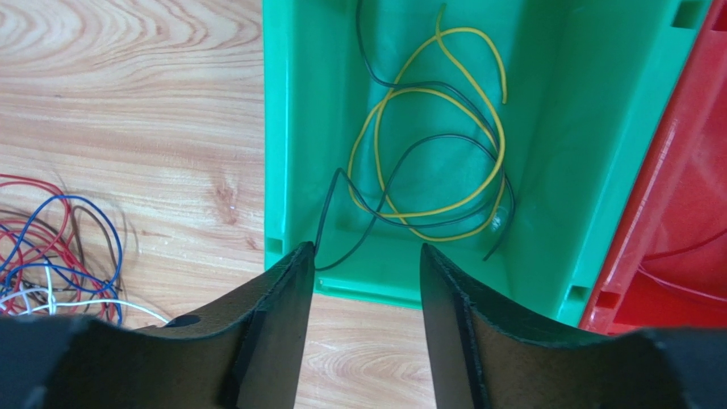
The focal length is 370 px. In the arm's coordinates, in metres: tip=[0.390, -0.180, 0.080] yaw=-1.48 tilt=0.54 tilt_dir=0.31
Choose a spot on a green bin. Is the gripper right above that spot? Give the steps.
Green bin: at (594, 53)
Going straight down, the gripper lands at: (382, 202)
Offset right in the image ≈ 0.081 m
Offset up in the image ≈ 0.077 m
Image right, in the arm's axes = (cos(yaw), sin(yaw)) = (cos(-1.48), sin(-1.48)) = (0.091, -0.996)
Image up, in the arm's axes = (-sin(yaw), cos(yaw)) = (0.996, 0.091)
Move = offset right × image right + offset up × image up = 0.081 × (0.091, -0.996) + 0.077 × (0.996, 0.091) = (0.084, -0.074) m
Goal = tip + move = (0.390, -0.180) + (0.084, -0.074) = (0.474, -0.254) m
Length of the move = √(0.084² + (-0.074)²) = 0.112 m
Lined up (within 0.02 m)? 0.112 ≥ 0.02, so no
